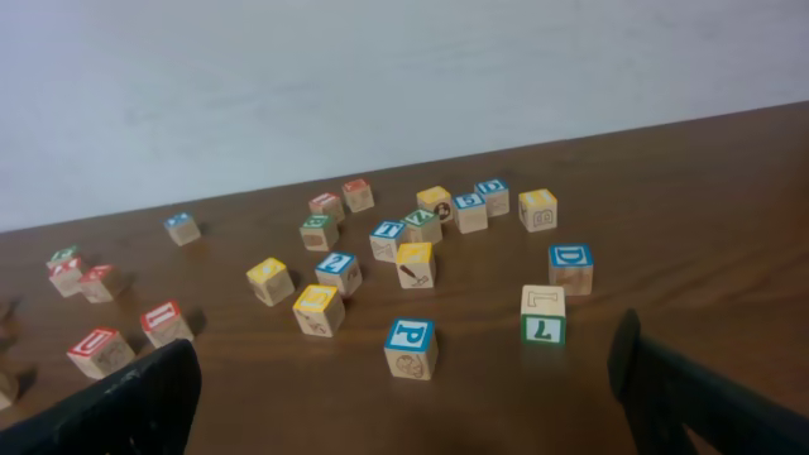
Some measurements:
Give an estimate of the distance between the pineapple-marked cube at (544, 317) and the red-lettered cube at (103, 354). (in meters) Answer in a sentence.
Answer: The pineapple-marked cube at (544, 317) and the red-lettered cube at (103, 354) sit about 0.355 m from each other.
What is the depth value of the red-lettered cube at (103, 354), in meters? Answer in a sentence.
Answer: The depth of the red-lettered cube at (103, 354) is 0.339 m.
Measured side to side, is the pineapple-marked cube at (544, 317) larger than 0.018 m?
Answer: Yes.
